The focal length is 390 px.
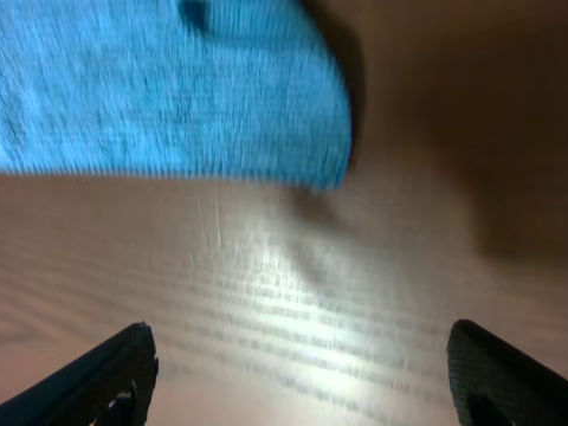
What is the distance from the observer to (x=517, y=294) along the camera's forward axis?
0.364 ft

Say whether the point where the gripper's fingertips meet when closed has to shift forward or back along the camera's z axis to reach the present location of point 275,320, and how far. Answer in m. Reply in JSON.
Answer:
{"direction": "forward", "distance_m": 0.048}

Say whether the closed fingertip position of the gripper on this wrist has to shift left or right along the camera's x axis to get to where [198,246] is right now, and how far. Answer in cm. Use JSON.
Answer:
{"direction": "left", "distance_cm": 3.5}

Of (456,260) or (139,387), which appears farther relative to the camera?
(456,260)

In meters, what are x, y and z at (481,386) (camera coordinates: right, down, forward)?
(0.041, 0.036, 0.078)

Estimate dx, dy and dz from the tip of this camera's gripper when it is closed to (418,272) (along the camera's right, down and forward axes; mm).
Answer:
(40, -16, 25)

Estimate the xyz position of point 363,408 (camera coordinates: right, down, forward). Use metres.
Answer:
(0.029, 0.071, 0.138)

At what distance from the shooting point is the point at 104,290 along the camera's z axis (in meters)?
0.17

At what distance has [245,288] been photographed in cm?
14.4

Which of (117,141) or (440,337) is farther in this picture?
(117,141)

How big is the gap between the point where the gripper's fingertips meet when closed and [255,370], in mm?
65

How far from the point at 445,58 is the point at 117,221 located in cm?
13.4

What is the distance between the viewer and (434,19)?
103mm

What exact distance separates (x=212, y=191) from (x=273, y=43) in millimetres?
55

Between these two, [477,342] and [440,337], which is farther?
[440,337]

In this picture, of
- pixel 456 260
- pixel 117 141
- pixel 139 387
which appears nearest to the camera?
pixel 139 387

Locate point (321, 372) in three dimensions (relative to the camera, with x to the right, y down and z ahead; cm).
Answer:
(1.4, 5.9, 14.1)

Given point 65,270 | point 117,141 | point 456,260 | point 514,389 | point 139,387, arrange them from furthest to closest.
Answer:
point 65,270 → point 117,141 → point 456,260 → point 139,387 → point 514,389

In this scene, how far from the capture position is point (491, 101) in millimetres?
102

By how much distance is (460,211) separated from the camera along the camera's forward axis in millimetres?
111

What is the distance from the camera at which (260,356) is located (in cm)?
14.9

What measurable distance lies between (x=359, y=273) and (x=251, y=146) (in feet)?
0.18

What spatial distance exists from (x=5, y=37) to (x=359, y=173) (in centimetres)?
14.5

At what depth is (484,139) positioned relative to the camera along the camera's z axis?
0.10 m

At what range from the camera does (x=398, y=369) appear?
13.0 cm

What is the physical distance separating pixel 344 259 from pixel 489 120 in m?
0.06

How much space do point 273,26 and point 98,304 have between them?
0.14 meters
